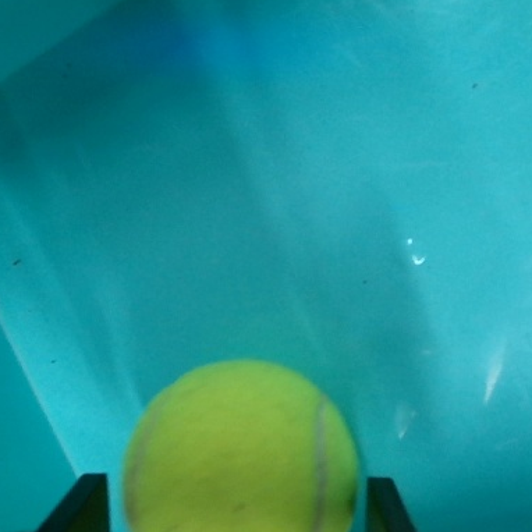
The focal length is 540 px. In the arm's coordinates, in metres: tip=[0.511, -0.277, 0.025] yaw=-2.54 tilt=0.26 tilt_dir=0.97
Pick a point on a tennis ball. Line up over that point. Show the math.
Tennis ball: at (240, 458)
Where the gripper would land: (240, 497)
Offset right in the image ≈ 0.005 m
Offset up in the image ≈ 0.023 m
Image right, in the arm's axes = (cos(yaw), sin(yaw)) = (cos(-2.54), sin(-2.54)) = (-0.824, -0.566)
Image up, in the arm's axes = (-sin(yaw), cos(yaw)) = (0.566, -0.824)
Move = offset right × image right + offset up × image up = 0.005 × (-0.824, -0.566) + 0.023 × (0.566, -0.824) = (0.009, -0.022) m
Goal = tip + move = (0.511, -0.277) + (0.009, -0.022) = (0.520, -0.299) m
Distance to move = √(0.009² + (-0.022)²) = 0.024 m
Already lined up (within 0.02 m)? 0.024 ≥ 0.02, so no
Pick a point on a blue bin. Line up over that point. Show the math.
Blue bin: at (419, 187)
Where the gripper would land: (240, 497)
Offset right in the image ≈ 0.048 m
Offset up in the image ≈ 0.092 m
Image right, in the arm's axes = (cos(yaw), sin(yaw)) = (cos(-2.54), sin(-2.54)) = (-0.824, -0.566)
Image up, in the arm's axes = (-sin(yaw), cos(yaw)) = (0.566, -0.824)
Move = offset right × image right + offset up × image up = 0.048 × (-0.824, -0.566) + 0.092 × (0.566, -0.824) = (0.013, -0.103) m
Goal = tip + move = (0.511, -0.277) + (0.013, -0.103) = (0.524, -0.380) m
Distance to move = √(0.013² + (-0.103)²) = 0.104 m
Already lined up (within 0.02 m)? 0.104 ≥ 0.02, so no
